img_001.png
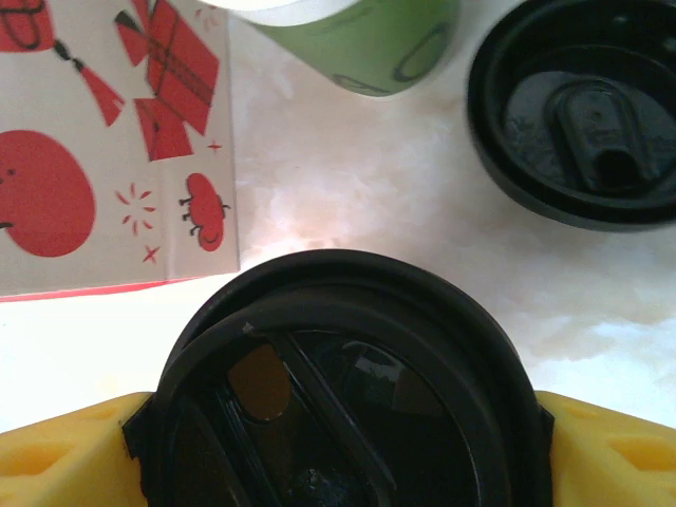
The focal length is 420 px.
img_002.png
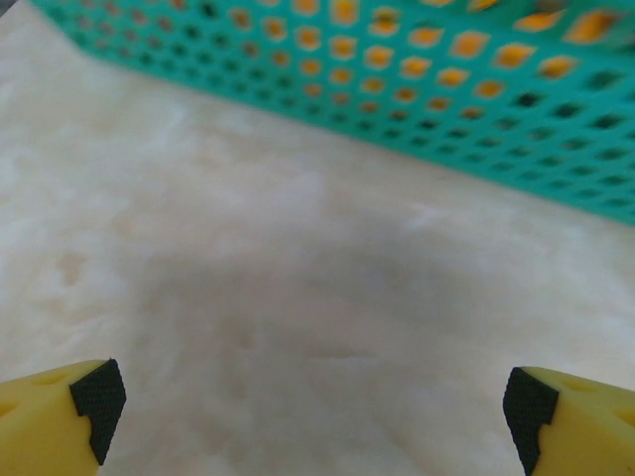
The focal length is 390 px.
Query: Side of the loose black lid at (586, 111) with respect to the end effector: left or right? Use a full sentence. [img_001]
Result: The lateral correction needed for the loose black lid at (586, 111) is to the right.
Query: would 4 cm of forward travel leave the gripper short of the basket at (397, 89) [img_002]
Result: yes
